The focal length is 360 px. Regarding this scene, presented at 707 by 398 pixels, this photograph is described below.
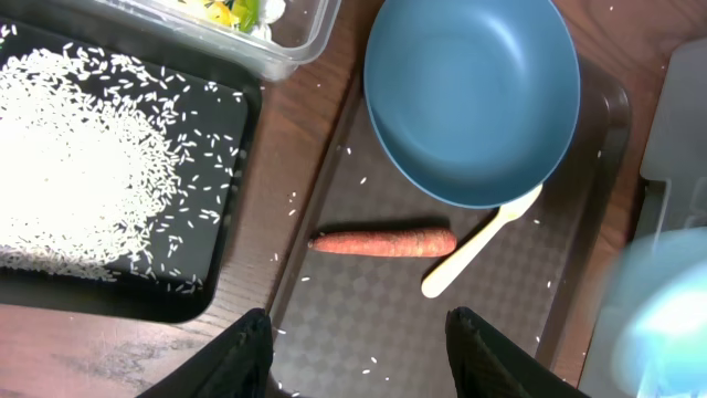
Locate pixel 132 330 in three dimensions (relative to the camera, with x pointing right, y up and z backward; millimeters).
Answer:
(-174, -101, -276)

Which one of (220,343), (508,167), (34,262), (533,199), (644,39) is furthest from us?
(644,39)

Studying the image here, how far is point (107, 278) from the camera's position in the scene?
0.871 ft

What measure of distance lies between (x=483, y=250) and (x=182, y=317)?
0.889 ft

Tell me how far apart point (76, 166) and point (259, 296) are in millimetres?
166

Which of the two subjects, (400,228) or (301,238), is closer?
(301,238)

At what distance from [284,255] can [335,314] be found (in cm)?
7.0

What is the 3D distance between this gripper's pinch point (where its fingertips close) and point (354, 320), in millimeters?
239

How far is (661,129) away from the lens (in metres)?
0.400

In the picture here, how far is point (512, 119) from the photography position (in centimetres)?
34.7

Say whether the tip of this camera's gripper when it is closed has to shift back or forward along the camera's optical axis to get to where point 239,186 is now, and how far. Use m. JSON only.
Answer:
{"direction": "forward", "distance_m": 0.192}

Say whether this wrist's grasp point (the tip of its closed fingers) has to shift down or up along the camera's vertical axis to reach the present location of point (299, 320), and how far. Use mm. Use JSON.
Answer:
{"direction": "down", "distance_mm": 70}

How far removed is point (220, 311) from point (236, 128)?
0.488ft

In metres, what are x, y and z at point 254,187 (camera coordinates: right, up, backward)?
(-0.083, 0.010, -0.295)

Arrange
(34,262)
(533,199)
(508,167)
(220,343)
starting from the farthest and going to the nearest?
(533,199) → (508,167) → (34,262) → (220,343)

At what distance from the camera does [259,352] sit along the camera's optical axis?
0.084m

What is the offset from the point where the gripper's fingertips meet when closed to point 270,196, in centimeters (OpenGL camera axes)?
(-7.1, 3.6, -20.3)

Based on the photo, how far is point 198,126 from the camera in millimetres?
277

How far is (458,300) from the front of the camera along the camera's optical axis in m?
0.351

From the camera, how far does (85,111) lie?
0.256 metres

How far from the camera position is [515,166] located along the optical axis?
32.8cm

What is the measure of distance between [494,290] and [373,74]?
0.241 metres

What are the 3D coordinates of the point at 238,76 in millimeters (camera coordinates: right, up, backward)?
(-92, 96, -279)

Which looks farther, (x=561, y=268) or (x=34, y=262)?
(x=561, y=268)

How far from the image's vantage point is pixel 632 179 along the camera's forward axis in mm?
407

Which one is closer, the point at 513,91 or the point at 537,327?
the point at 513,91

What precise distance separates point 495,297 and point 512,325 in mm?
38
